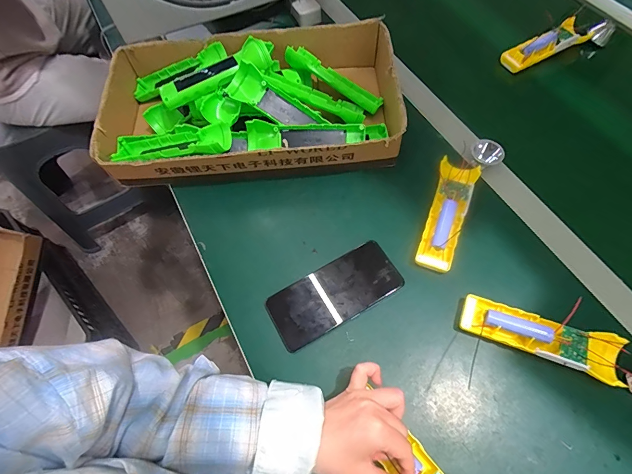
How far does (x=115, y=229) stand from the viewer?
1277 mm

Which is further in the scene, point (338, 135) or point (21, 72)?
point (21, 72)

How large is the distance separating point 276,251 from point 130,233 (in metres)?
1.022

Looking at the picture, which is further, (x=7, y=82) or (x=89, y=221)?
(x=89, y=221)

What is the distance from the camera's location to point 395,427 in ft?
1.031

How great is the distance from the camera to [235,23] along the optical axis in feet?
2.186

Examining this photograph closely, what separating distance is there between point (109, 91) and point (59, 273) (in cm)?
85.7

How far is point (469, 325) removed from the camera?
1.299ft

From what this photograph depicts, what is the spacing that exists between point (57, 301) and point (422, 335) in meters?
1.128

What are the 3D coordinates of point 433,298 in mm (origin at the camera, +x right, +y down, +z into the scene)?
(144, 76, 426)

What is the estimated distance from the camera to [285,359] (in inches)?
15.95

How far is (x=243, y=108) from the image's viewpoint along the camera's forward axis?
50.6 centimetres

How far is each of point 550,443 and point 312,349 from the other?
10.26 inches

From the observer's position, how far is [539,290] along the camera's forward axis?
432 millimetres

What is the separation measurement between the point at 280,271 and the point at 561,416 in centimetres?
34.5

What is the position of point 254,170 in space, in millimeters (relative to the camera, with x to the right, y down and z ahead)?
(-87, -94, 496)

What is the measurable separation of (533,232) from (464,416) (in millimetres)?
266

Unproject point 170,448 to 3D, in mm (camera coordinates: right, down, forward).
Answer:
(-121, 177, 291)

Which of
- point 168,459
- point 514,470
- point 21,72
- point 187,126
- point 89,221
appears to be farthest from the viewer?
point 89,221

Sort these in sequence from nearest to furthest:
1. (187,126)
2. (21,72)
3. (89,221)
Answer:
1. (187,126)
2. (21,72)
3. (89,221)

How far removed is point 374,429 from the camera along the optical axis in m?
0.296

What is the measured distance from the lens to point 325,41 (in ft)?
1.812

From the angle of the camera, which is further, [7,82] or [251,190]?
[7,82]
